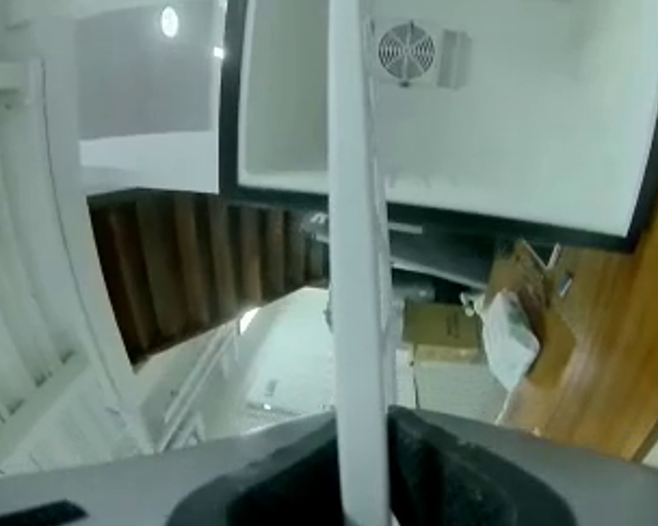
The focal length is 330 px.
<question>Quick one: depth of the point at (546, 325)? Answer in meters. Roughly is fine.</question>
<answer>0.50 m</answer>
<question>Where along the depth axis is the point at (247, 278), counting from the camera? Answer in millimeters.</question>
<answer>3016 mm</answer>
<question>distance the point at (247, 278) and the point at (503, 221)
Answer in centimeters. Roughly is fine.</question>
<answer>288 cm</answer>
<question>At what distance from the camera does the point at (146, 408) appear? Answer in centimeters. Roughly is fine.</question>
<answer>239 cm</answer>
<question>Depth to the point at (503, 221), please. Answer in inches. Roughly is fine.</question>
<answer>11 in</answer>
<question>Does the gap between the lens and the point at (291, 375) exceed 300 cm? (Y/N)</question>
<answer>Y</answer>
